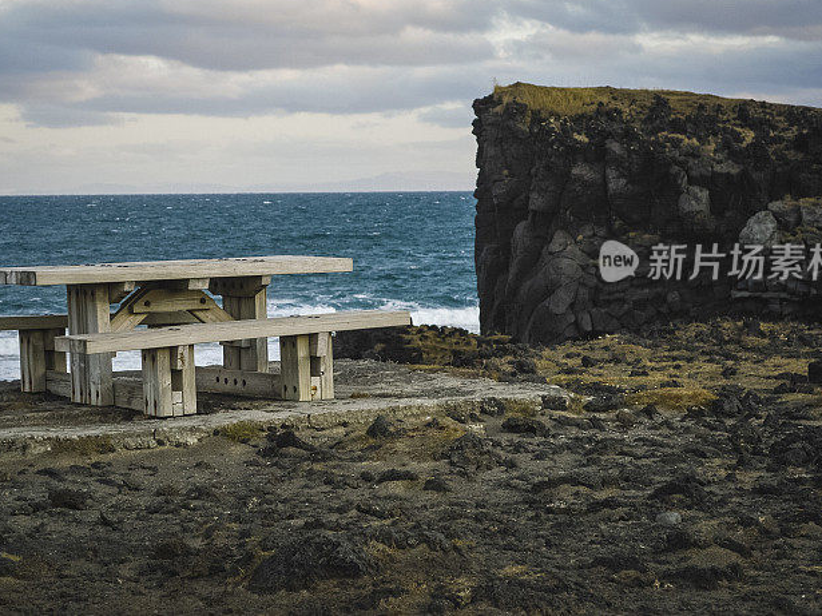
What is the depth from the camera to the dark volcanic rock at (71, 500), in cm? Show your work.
Edge pixels: (48, 494), (89, 499)
True size across the view ≈ 25.3 cm
Apparent size = √((89 − 48)² + (499 − 494)²) = 41 px
Focal length ≈ 990 px
Distance from the camera = focal length × true size ÷ apparent size = 990 × 25.3 ÷ 41 = 610.9 cm
